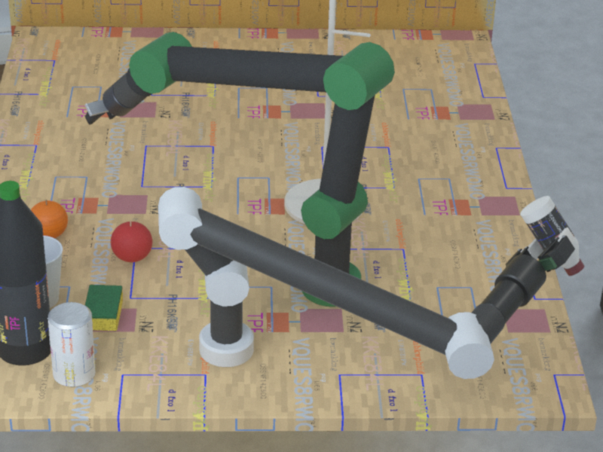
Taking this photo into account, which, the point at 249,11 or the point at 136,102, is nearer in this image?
the point at 136,102

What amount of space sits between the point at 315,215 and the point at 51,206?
0.50 m

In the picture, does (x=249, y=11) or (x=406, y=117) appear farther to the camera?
(x=249, y=11)

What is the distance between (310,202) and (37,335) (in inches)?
19.00

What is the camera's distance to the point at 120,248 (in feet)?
8.54

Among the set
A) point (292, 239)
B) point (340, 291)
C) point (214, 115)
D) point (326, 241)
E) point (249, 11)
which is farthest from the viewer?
point (249, 11)

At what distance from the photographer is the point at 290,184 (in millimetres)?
2856

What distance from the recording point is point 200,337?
242.5 cm

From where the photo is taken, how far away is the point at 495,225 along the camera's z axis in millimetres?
2763

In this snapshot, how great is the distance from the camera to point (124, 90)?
260.1 cm

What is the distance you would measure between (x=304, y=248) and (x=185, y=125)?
47.6 centimetres

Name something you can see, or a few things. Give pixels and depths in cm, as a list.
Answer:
- bottle (22, 282): 231.6 cm
- sponge (105, 306): 248.8 cm

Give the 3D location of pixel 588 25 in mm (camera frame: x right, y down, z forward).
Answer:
(911, -638, 4835)

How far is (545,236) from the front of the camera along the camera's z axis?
2356mm

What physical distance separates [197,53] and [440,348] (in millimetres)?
657

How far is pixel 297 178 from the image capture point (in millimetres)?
2874

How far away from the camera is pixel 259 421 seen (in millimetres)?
2327

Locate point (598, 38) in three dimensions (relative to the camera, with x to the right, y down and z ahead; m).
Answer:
(0.928, -0.588, 4.765)
